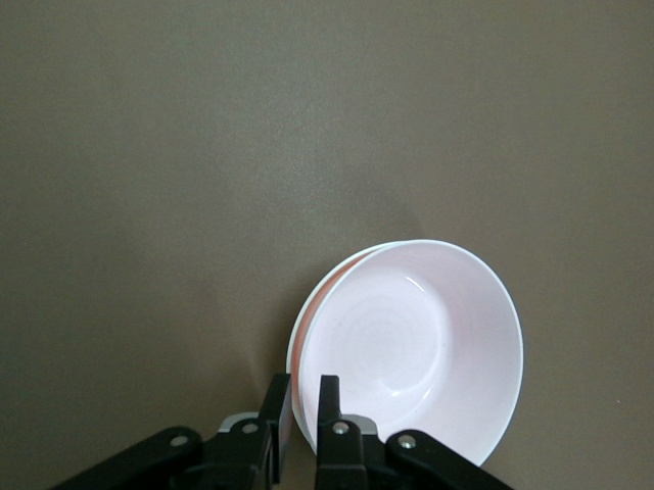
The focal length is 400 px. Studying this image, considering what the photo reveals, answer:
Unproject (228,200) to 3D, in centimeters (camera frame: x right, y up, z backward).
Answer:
(-5.6, 2.7, -21.7)

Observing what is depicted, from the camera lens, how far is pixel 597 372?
264 millimetres

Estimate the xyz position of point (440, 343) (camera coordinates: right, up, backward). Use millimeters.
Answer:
(63, -54, -226)

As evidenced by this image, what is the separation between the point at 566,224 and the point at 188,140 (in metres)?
0.24

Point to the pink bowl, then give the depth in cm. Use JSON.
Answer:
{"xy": [409, 348], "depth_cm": 22.5}

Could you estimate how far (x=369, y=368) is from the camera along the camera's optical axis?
21.9cm

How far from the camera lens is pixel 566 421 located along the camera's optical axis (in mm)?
258

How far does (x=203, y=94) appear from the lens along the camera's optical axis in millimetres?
216

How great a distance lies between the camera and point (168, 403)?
207mm

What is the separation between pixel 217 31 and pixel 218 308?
0.15m

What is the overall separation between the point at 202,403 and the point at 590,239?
10.49 inches

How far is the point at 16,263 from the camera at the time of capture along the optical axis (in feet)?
0.64

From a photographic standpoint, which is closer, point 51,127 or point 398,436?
point 398,436

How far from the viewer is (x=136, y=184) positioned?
20.7 cm

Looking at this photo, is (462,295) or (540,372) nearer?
(462,295)

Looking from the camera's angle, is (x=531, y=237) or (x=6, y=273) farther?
(x=531, y=237)

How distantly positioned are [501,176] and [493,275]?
0.306 ft

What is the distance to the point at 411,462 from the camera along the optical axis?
10.1cm
